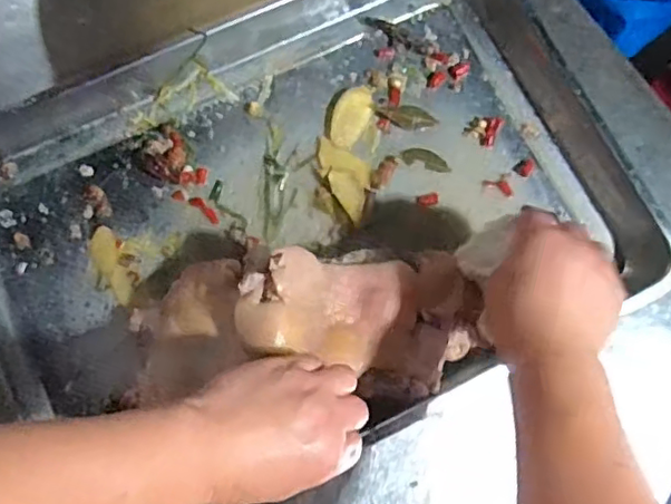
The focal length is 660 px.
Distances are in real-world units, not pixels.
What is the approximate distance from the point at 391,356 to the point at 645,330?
0.245 metres

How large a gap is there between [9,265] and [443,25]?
1.529 ft

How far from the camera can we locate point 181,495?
35.8 cm

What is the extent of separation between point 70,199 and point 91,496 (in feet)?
1.130

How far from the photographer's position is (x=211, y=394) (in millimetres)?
392

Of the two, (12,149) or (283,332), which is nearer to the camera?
(283,332)

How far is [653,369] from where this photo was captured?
589mm

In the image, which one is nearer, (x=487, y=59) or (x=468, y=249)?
(x=468, y=249)

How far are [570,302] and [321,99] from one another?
32.1 centimetres

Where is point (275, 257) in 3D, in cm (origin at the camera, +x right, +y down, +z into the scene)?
(-4.4, 0.4, 48.3)

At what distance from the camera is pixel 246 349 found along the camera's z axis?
0.477 m

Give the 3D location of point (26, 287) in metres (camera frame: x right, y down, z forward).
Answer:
(-0.274, 0.031, 0.570)

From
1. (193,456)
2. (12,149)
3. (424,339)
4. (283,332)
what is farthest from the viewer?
(12,149)

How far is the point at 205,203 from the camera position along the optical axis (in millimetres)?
601

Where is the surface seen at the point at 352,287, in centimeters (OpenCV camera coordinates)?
(1.3, 2.7, 51.5)

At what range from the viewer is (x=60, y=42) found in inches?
24.51

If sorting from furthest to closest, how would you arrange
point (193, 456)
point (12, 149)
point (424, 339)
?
point (12, 149)
point (424, 339)
point (193, 456)

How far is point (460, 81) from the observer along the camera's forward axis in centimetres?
64.0

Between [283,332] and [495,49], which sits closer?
[283,332]

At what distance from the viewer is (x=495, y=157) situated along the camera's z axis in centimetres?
63.0

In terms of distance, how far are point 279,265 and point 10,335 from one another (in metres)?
0.256

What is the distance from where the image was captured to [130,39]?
0.655 m

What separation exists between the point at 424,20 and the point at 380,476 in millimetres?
429
